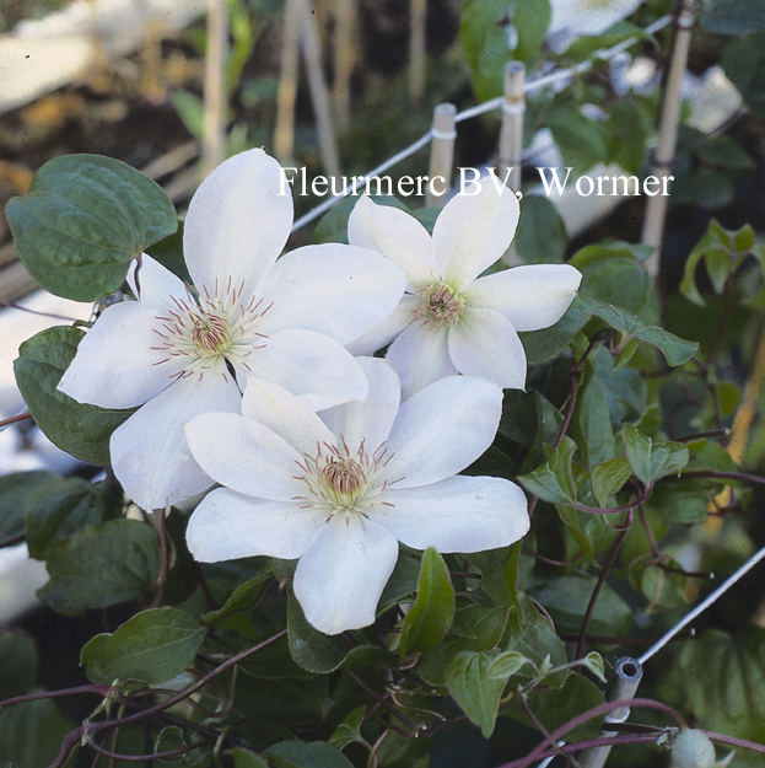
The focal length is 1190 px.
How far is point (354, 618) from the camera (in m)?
0.409
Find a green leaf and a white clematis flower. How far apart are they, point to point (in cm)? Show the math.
Green leaf: at (87, 224), depth ≈ 46.4 cm
White clematis flower: at (226, 327), depth ≈ 45.0 cm
Gap in the image plane ≈ 6.9 cm
Depth gap = 46.4 − 45.0 = 1.4 cm
Total distance = √(gap in the image plane² + depth gap²) = √(6.9² + 1.4²) = 7.0 cm
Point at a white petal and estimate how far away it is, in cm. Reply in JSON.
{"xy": [456, 514], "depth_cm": 43.2}
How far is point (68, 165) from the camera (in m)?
0.471
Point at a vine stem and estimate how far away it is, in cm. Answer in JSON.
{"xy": [601, 586], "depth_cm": 50.1}
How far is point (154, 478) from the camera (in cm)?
43.6
